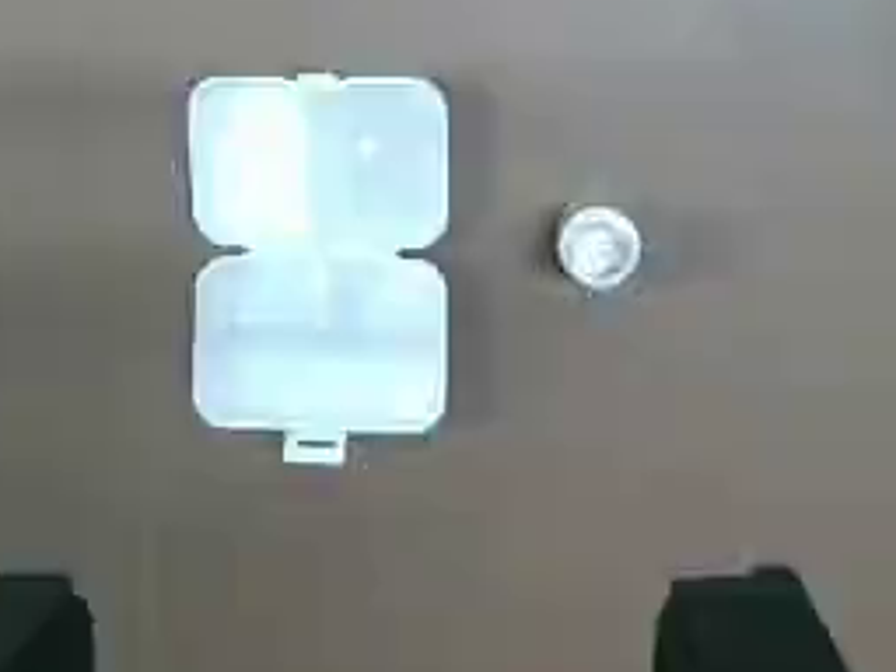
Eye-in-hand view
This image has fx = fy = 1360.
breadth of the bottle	39mm
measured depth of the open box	587mm
